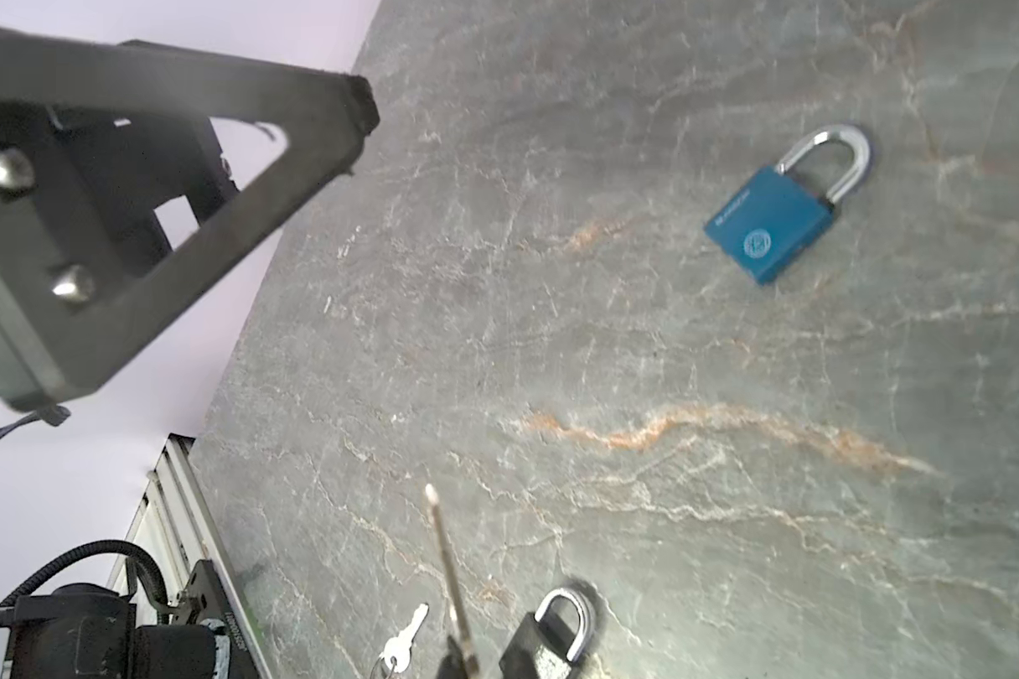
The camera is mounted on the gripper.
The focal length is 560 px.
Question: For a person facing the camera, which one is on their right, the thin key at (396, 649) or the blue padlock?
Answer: The thin key

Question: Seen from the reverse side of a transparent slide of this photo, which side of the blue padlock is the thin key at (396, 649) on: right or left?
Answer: Right

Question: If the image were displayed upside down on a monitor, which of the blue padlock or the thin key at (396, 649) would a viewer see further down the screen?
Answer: The blue padlock

